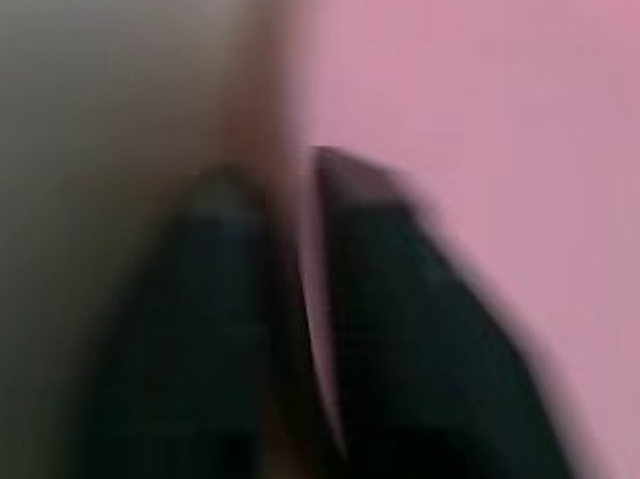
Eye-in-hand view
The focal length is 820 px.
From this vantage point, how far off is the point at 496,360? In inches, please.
Depth: 3 in.
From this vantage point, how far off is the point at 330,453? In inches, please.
Depth: 3 in.
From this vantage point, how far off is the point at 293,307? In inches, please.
Depth: 4 in.
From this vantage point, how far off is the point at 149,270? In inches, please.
Depth: 3 in.
